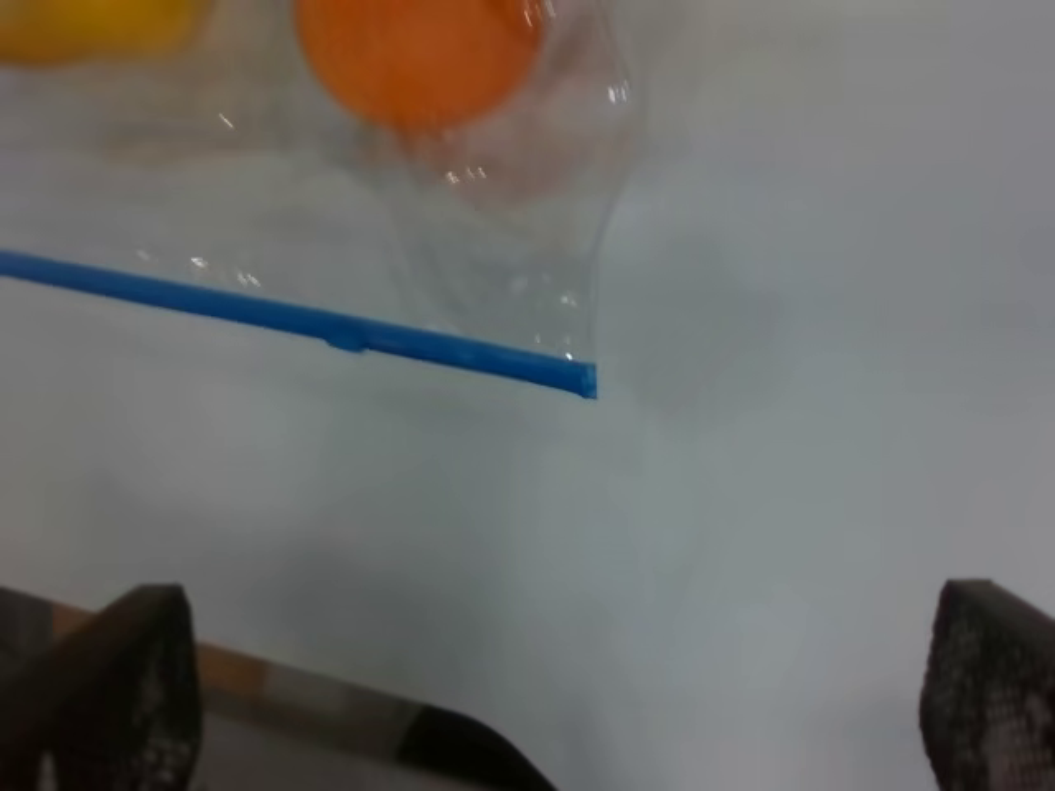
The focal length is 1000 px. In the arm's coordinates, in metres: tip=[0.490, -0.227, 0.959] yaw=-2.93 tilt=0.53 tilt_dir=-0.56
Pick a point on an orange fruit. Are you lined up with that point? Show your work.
Orange fruit: pixel (421, 56)
Spot straight below the gripper: (783, 467)
Offset right in the picture ≈ -0.113 m
Offset up in the picture ≈ 0.133 m
Picture right, in the arm's axes = (cos(yaw), sin(yaw)) = (cos(-2.93), sin(-2.93)) = (-0.978, -0.210)
Picture up, in the arm's axes = (-sin(yaw), cos(yaw)) = (0.210, -0.978)
Move = offset right × picture right + offset up × picture up = -0.113 × (-0.978, -0.210) + 0.133 × (0.210, -0.978) = (0.138, -0.106) m
New position = tip + move = (0.490, -0.227) + (0.138, -0.106) = (0.628, -0.333) m
Length of the move = √(0.138² + (-0.106)²) = 0.174 m
Lined up (within 0.02 m)? 0.174 ≥ 0.02, so no
